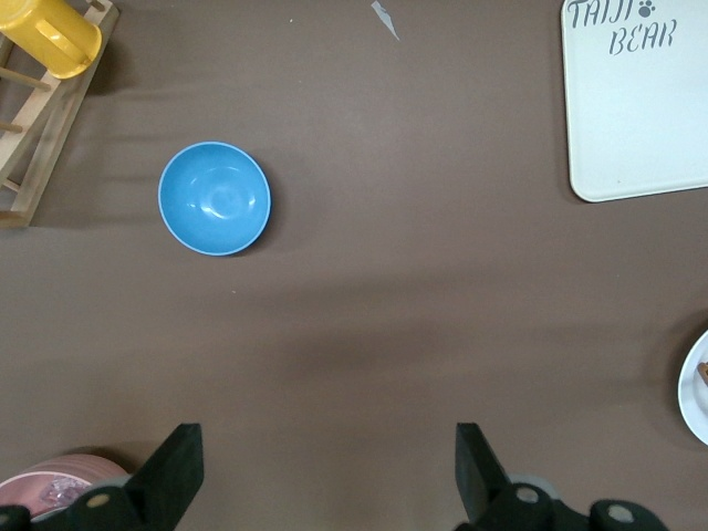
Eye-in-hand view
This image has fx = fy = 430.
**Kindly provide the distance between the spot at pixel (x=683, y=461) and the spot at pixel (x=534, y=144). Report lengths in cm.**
~51 cm

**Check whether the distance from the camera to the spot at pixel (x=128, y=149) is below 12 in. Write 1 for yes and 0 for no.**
0

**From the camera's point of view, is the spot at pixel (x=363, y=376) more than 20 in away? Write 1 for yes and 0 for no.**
1

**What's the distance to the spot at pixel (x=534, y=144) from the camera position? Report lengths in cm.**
The depth is 55 cm.

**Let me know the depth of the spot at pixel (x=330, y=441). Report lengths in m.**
I'd estimate 0.62 m.

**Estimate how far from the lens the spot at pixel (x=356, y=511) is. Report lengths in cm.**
Depth: 63 cm.

